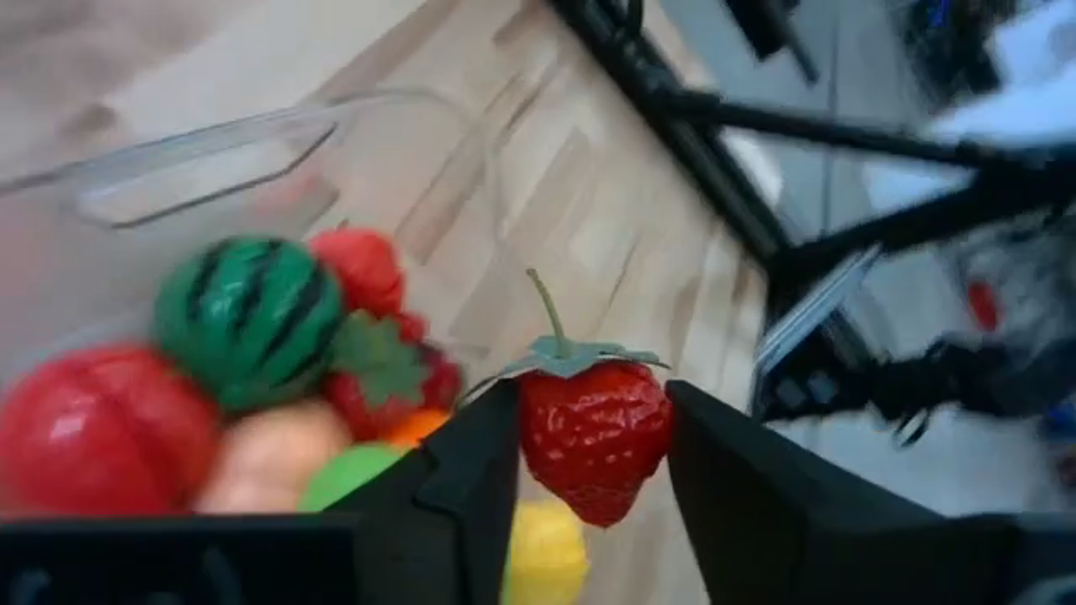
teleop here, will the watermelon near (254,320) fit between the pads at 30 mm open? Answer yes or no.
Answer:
no
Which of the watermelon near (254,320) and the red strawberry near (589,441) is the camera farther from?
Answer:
the watermelon
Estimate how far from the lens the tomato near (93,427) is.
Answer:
149 mm
